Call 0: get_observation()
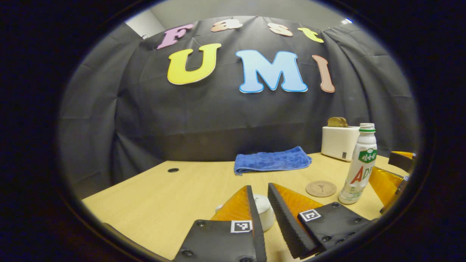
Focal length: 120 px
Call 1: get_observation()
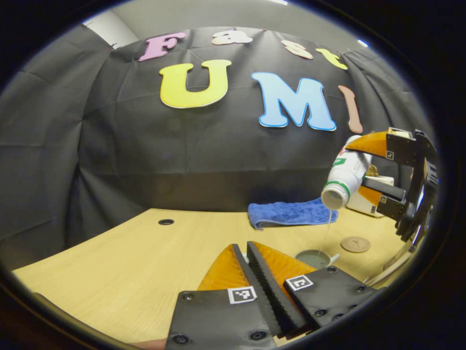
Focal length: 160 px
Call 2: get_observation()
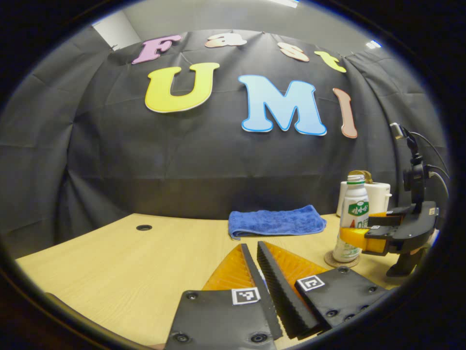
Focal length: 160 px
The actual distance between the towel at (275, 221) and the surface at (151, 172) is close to 23 inches.
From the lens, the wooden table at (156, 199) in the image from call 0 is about 10 inches away.
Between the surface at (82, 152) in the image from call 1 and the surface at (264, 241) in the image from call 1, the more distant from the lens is the surface at (82, 152) in the image from call 1.
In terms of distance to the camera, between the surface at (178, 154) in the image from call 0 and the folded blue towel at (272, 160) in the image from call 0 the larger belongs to the surface at (178, 154) in the image from call 0.
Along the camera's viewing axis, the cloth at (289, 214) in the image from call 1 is 23 inches out.
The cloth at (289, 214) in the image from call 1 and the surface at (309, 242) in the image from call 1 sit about 8 inches from each other.
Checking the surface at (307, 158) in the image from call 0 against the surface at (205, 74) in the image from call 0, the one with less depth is the surface at (307, 158) in the image from call 0.
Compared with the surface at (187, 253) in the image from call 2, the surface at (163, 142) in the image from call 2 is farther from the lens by 10 inches.
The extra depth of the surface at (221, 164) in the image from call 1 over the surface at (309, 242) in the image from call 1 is 12 inches.
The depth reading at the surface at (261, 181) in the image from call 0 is 16 inches.
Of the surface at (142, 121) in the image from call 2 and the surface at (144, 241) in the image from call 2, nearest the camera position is the surface at (144, 241) in the image from call 2.
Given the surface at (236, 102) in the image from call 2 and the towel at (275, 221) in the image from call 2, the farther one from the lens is the surface at (236, 102) in the image from call 2.
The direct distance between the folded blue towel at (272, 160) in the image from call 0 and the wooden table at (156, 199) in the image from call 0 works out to 21 inches.
